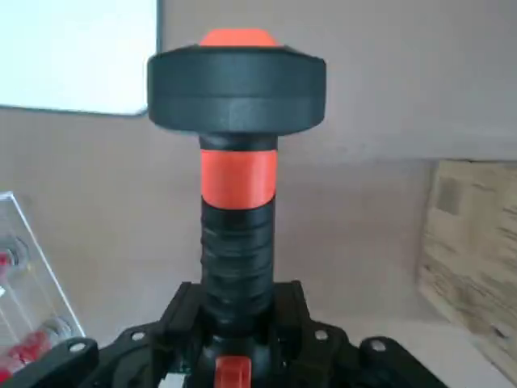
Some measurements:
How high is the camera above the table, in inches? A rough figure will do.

Around 18 inches

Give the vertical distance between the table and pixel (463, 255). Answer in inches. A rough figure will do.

Around 4 inches

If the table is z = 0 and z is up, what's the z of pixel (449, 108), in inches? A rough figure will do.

Around 0 inches

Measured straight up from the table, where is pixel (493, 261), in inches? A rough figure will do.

Around 6 inches

